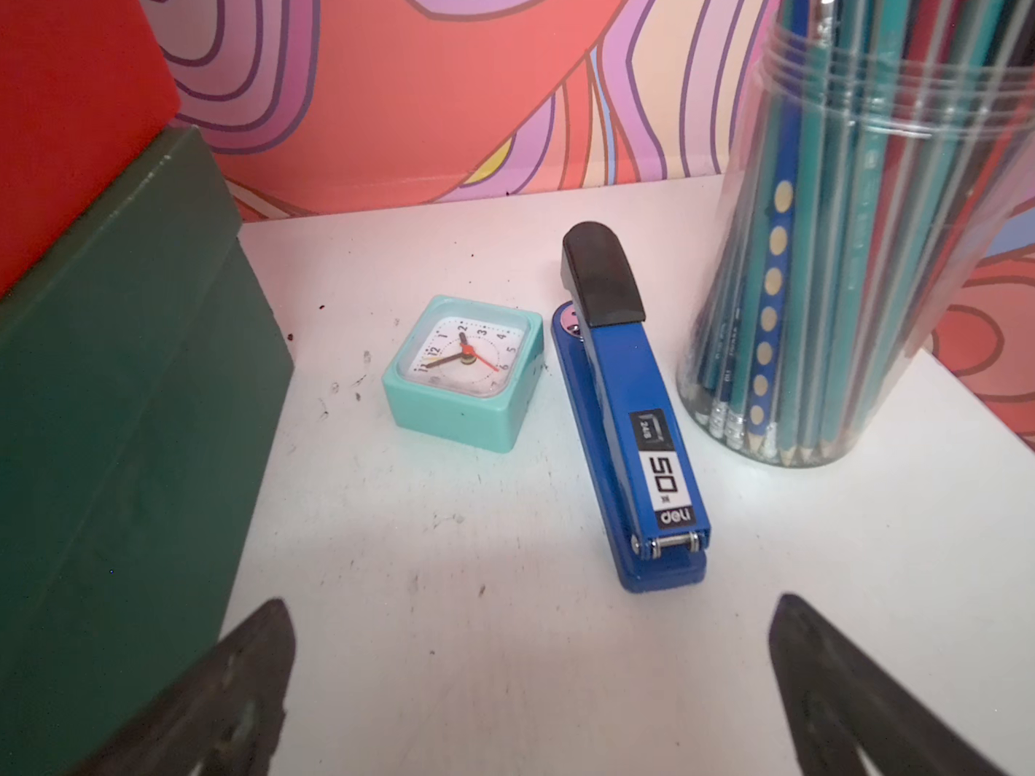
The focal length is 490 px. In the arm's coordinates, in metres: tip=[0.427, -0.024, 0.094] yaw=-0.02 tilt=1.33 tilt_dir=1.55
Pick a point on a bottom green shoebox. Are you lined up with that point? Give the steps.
Bottom green shoebox: pixel (57, 393)
Going straight down, the gripper lands at: (537, 744)
Offset right in the picture ≈ -0.108 m
Offset up in the picture ≈ 0.036 m
Picture right, in the arm's axes = (cos(yaw), sin(yaw)) = (cos(-0.02), sin(-0.02)) = (1.000, -0.020)
Picture up, in the arm's axes = (-sin(yaw), cos(yaw)) = (0.020, 1.000)
Move = offset right * picture right + offset up * picture up = -0.108 * (1.000, -0.020) + 0.036 * (0.020, 1.000) = (-0.107, 0.038) m
Target = tip + move = (0.427, -0.024) + (-0.107, 0.038) = (0.320, 0.014) m
Length of the move = sqrt((-0.107)^2 + 0.038^2) = 0.114 m
Lined up (within 0.02 m)? 0.114 >= 0.02, so no
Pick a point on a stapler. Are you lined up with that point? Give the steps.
Stapler: pixel (623, 401)
Going straight down, the gripper lands at: (537, 744)
Offset right in the picture ≈ 0.032 m
Offset up in the picture ≈ 0.091 m
Picture right, in the arm's axes = (cos(yaw), sin(yaw)) = (cos(-0.02), sin(-0.02)) = (1.000, -0.020)
Picture up, in the arm's axes = (-sin(yaw), cos(yaw)) = (0.020, 1.000)
Move = offset right * picture right + offset up * picture up = 0.032 * (1.000, -0.020) + 0.091 * (0.020, 1.000) = (0.034, 0.090) m
Target = tip + move = (0.427, -0.024) + (0.034, 0.090) = (0.461, 0.066) m
Length of the move = sqrt(0.034^2 + 0.090^2) = 0.096 m
Lined up (within 0.02 m)? 0.096 >= 0.02, so no
